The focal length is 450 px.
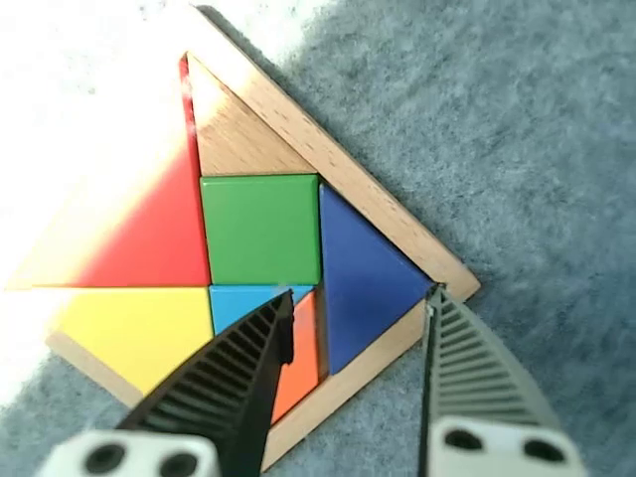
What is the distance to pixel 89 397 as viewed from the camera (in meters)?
0.17

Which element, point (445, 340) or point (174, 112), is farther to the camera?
point (174, 112)

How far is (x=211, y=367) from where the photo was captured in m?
0.10

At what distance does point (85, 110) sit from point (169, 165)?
0.03 m

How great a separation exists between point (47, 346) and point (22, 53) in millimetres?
102

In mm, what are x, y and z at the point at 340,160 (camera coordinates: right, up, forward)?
(7, 23, 131)

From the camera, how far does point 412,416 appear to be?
0.544 ft

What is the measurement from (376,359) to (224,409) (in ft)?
0.25

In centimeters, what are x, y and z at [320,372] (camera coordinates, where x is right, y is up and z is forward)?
(0.1, -4.6, 15.5)

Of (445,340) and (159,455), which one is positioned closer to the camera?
(159,455)

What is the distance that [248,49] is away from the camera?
132mm

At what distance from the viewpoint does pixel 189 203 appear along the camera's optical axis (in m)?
0.14

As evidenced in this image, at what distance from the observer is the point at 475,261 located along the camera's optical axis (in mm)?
146

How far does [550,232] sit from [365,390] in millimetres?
83

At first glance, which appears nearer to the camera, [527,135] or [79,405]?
[527,135]

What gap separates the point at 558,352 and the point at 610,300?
2.4 cm

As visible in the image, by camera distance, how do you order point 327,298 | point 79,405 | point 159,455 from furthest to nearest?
point 79,405, point 327,298, point 159,455

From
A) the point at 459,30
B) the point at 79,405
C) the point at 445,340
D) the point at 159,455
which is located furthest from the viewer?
the point at 79,405

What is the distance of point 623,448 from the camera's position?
0.533ft

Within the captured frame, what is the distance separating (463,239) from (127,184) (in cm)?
10.7

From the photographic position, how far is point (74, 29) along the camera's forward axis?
134mm

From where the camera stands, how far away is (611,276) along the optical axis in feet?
0.47

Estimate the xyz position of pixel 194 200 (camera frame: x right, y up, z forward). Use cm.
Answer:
(-3.8, 1.2, 13.8)
